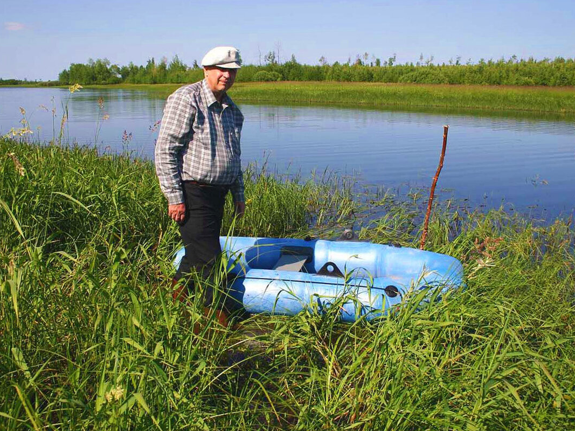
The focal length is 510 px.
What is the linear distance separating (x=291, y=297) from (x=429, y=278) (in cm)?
89

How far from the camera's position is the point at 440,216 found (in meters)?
5.74

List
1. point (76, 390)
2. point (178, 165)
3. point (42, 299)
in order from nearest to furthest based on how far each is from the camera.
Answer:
point (76, 390), point (42, 299), point (178, 165)

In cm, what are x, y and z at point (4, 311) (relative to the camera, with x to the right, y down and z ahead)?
(-113, 39, 207)

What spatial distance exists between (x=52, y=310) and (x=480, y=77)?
34.0 m

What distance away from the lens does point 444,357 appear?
2.38 m

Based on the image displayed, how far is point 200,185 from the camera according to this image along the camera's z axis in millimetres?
3007

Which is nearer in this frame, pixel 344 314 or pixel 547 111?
pixel 344 314

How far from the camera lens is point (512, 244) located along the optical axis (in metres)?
4.73

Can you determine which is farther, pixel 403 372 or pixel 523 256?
pixel 523 256

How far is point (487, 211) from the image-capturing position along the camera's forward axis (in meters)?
6.91

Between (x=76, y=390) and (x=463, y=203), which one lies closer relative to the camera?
(x=76, y=390)

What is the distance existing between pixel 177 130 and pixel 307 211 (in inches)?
151

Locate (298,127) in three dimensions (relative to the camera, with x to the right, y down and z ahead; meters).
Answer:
(0.37, -2.90, 16.92)

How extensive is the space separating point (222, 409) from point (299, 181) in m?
6.30

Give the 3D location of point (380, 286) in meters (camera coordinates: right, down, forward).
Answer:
(0.58, 0.44, 3.18)

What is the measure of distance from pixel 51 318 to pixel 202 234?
97 cm

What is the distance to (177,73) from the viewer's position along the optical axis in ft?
195

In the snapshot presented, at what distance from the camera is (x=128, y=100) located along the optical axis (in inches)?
1230

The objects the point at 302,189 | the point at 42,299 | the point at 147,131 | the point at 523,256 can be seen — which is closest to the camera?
the point at 42,299

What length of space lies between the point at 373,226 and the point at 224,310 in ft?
11.0

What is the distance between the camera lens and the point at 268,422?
7.30 feet

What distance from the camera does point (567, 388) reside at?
2078 millimetres
